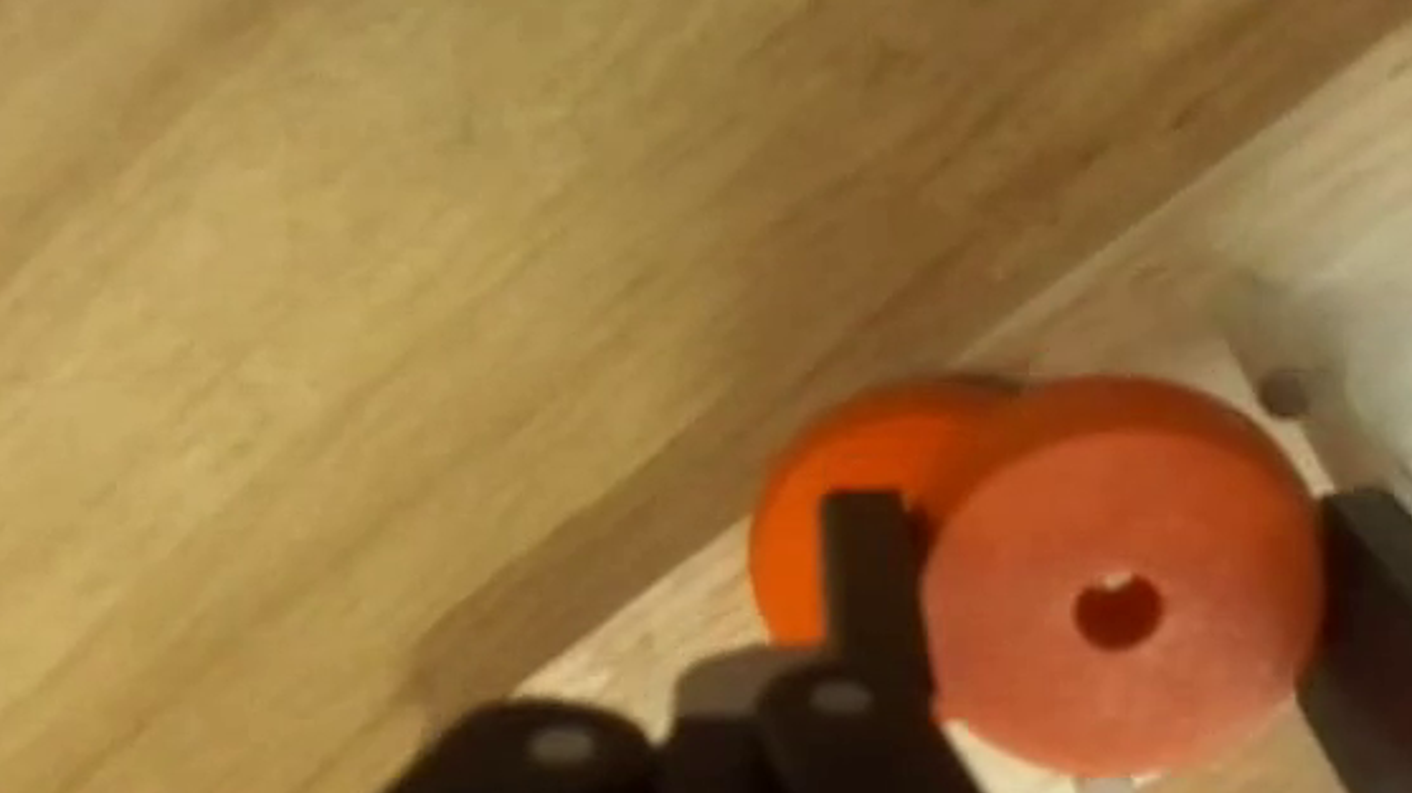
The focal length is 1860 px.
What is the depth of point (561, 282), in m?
0.205
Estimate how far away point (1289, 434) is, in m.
0.192
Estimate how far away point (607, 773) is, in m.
0.116
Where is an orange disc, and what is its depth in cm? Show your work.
Location: (1121, 573)
Edge pixels: (1123, 378), (1123, 773)
Size in the image = 773 - 378 = 395 px
Actual size ≈ 3.5 cm
Depth = focal length * actual size / size in the image = 1860 * 3.5 / 395 = 16.5 cm
